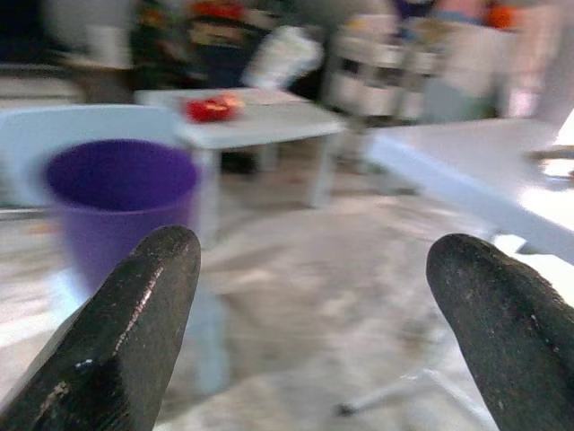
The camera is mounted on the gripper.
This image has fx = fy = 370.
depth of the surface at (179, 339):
88 mm
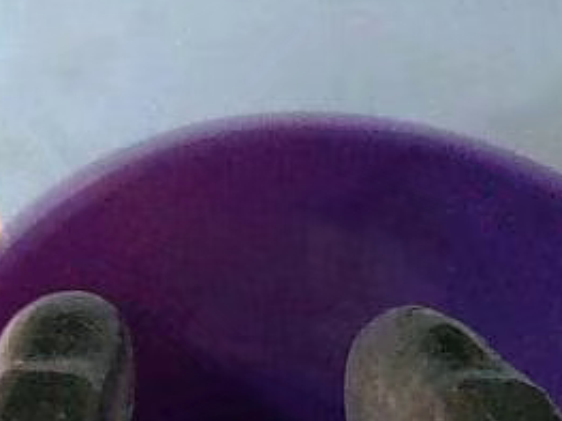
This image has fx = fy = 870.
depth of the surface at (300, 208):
322 mm
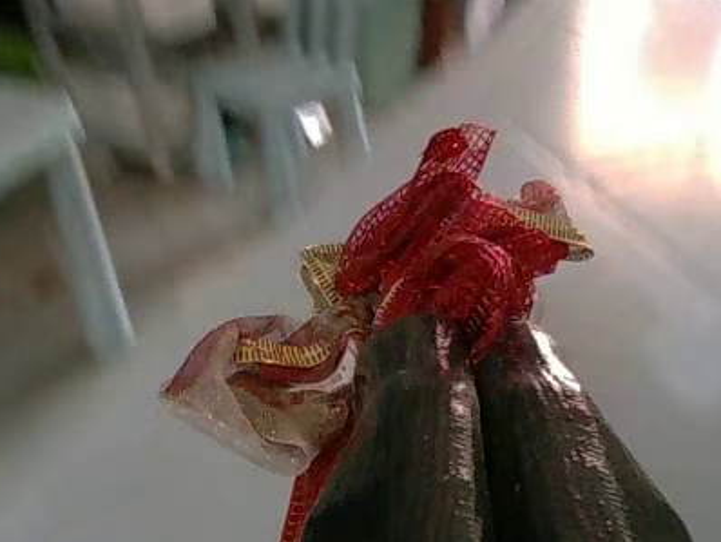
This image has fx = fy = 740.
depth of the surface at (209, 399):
120 mm
